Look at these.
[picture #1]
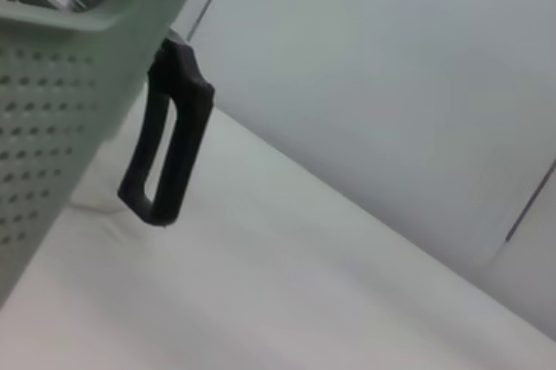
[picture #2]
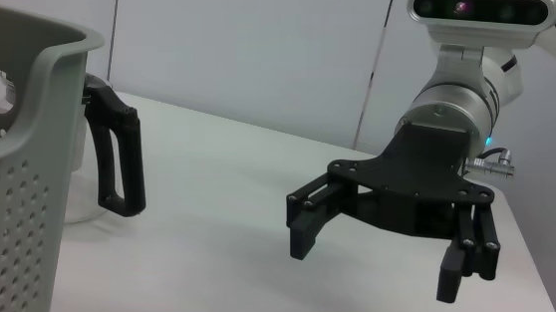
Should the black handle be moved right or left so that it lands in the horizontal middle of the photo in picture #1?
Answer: right
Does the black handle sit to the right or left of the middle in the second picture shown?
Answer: left
